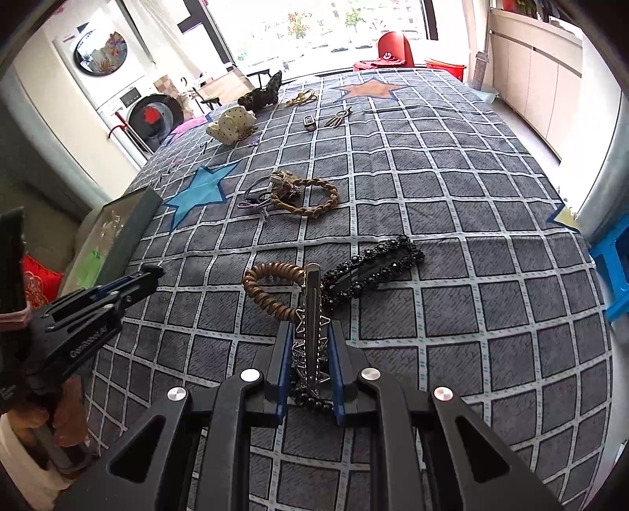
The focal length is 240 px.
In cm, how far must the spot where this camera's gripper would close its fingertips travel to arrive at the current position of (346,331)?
3.1

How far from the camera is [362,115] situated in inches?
11.01

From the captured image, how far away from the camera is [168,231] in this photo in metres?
0.269

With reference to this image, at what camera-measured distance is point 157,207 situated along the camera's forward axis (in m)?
0.309

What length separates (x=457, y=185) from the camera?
180 millimetres

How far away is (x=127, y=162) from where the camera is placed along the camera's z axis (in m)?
0.980

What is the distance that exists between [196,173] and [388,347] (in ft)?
1.134

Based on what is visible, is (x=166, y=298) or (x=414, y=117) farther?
(x=414, y=117)

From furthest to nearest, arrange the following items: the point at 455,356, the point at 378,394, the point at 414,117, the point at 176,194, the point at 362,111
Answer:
the point at 176,194 > the point at 362,111 > the point at 414,117 > the point at 455,356 > the point at 378,394

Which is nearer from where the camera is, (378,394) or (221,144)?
(378,394)

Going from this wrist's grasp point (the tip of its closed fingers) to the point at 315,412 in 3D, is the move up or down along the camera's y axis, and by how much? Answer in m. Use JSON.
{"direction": "down", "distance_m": 0.050}

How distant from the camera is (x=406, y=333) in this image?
0.449ft

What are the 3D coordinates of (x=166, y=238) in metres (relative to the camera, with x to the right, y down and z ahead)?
(-0.175, -0.037, 0.262)

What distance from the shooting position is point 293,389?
0.425ft

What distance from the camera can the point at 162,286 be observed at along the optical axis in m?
0.221

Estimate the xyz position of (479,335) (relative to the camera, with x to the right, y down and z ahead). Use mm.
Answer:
(108, 42, 120)

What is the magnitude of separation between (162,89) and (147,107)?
363 millimetres

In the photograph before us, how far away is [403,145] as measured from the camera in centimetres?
22.6

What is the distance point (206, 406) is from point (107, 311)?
0.363 feet

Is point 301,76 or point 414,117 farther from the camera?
point 301,76

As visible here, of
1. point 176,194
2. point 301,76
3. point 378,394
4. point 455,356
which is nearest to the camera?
point 378,394

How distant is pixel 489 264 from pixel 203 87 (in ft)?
6.287

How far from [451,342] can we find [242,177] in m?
0.274

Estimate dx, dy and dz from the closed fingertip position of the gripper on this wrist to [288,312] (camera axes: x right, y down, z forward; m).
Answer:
(-0.013, -0.008, 0.026)

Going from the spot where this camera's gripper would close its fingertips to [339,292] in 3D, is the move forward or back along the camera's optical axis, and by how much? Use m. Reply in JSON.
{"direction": "forward", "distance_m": 0.028}

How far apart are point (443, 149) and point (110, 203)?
557mm

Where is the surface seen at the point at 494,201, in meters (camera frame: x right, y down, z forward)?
(0.166, -0.059, 0.161)
